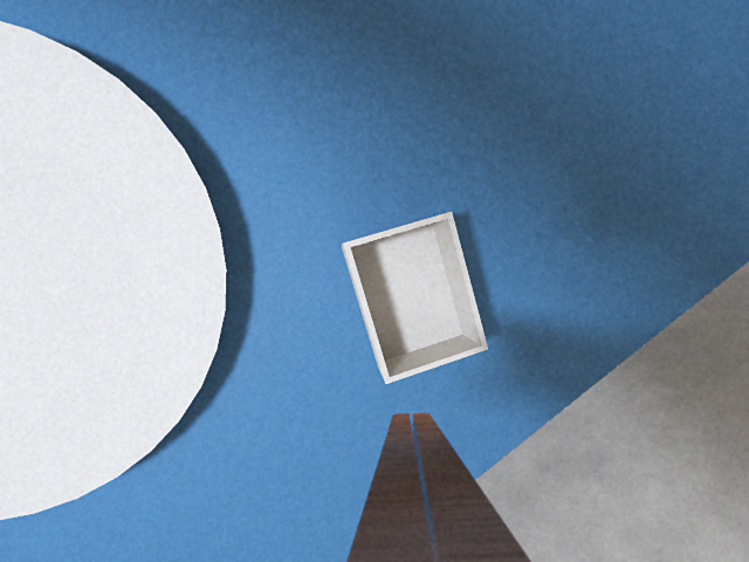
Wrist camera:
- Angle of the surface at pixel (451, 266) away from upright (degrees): 0
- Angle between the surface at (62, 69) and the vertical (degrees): 71
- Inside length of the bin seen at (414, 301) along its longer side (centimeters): 7.9
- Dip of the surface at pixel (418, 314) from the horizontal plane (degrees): 0
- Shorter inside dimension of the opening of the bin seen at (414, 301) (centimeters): 5.9
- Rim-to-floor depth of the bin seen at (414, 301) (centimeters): 3.1
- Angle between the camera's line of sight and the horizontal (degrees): 82
